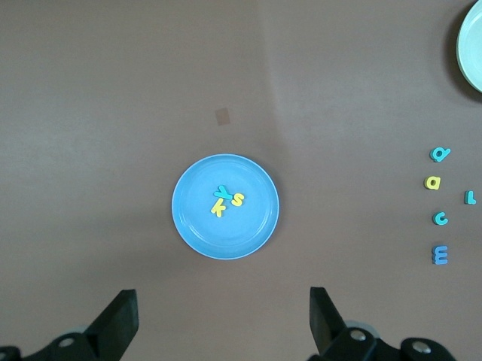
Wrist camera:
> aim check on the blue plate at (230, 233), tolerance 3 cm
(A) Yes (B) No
(B)
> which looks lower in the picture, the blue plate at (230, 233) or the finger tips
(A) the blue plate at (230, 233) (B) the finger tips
(B)
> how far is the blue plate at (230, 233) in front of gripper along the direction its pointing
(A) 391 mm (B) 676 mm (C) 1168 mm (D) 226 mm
(A)
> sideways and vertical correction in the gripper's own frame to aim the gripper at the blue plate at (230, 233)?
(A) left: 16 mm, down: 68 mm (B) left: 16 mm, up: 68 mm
(A)
